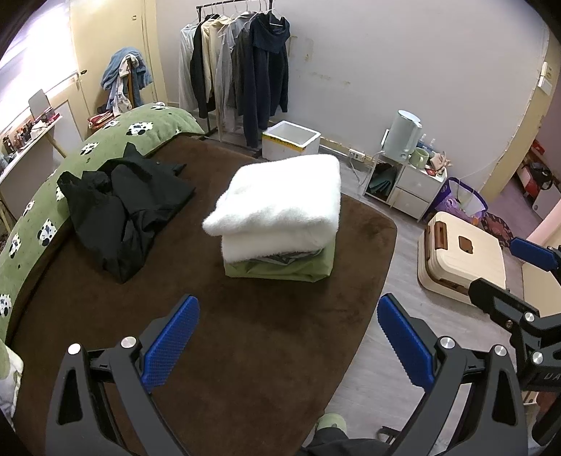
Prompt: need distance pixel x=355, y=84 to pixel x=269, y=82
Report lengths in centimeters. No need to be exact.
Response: roughly 53 cm

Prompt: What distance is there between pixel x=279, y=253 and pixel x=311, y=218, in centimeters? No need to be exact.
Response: roughly 10 cm

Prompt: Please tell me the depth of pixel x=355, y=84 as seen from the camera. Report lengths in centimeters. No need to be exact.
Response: roughly 109 cm

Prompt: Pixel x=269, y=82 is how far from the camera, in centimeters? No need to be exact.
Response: roughly 117 cm

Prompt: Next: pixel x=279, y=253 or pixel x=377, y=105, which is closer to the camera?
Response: pixel x=279, y=253

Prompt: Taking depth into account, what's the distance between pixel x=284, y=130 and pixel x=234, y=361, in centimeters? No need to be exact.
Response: roughly 145 cm

